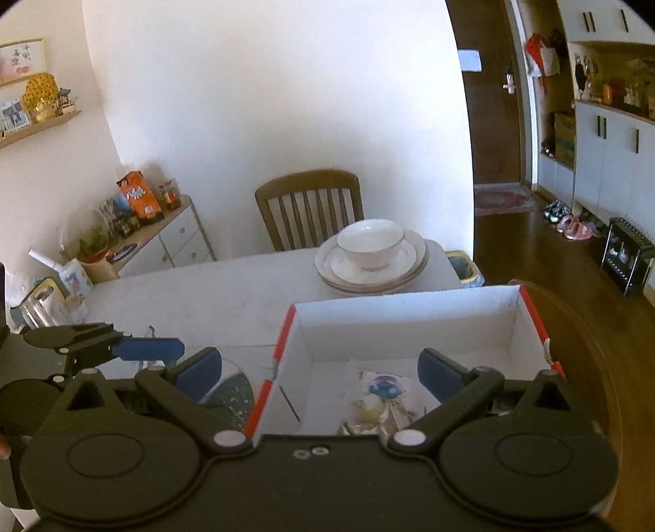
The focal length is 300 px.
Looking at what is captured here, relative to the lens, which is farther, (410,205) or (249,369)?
(410,205)

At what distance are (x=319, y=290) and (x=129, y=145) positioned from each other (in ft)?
4.476

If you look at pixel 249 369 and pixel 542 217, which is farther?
pixel 542 217

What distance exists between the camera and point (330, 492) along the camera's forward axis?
41mm

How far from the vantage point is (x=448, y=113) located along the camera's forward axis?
1010mm

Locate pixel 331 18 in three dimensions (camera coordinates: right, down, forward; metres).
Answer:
(0.041, -0.996, 0.842)

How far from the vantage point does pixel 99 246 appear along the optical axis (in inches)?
40.90

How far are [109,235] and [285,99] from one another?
0.958 m

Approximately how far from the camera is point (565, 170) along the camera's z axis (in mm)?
1788

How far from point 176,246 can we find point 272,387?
115.8 centimetres

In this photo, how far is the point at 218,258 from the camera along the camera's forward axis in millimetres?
1569

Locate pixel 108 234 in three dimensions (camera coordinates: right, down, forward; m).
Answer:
(-0.943, -0.202, 1.103)

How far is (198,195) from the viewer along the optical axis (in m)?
1.361

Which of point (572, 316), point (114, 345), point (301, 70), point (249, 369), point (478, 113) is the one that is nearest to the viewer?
point (114, 345)

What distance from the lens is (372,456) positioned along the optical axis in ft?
0.168

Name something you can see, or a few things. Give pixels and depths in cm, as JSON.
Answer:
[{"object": "wooden chair", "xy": [310, 204], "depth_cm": 129.2}, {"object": "yellow bin", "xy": [462, 266], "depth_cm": 129.9}, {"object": "white bowl", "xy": [370, 242], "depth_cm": 52.4}]

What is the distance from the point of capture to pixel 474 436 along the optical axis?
0.052 meters

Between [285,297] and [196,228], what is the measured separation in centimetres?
103.6
